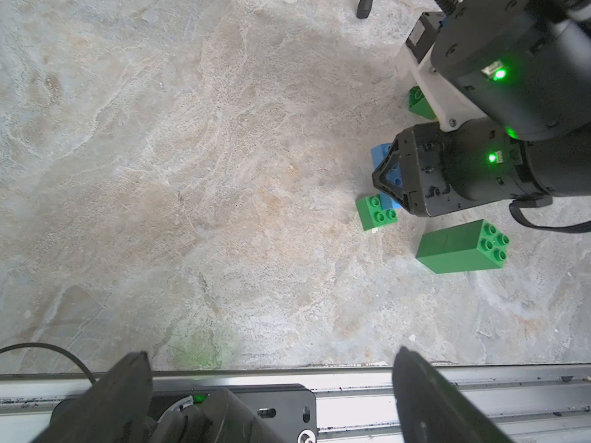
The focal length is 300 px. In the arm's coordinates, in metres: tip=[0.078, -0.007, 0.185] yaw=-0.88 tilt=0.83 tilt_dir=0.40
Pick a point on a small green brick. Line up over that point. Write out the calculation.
Small green brick: at (377, 217)
Where the gripper would land: (208, 321)
Gap right in the picture ~ 0.164 m
Gap up in the picture ~ 0.090 m
Picture right, in the arm's axes = (cos(yaw), sin(yaw)) = (cos(-0.88), sin(-0.88)) = (0.637, -0.771)
Picture up, in the arm's axes = (-sin(yaw), cos(yaw)) = (0.771, 0.637)
Move = gap right * picture right + gap up * picture up = 0.164 * (0.637, -0.771) + 0.090 * (0.771, 0.637) = (0.174, -0.069) m
Target = tip + move = (0.078, -0.007) + (0.174, -0.069) = (0.252, -0.076) m
Length of the move = sqrt(0.174**2 + (-0.069)**2) = 0.187 m
Lined up before moving (within 0.02 m)? 0.187 >= 0.02, so no
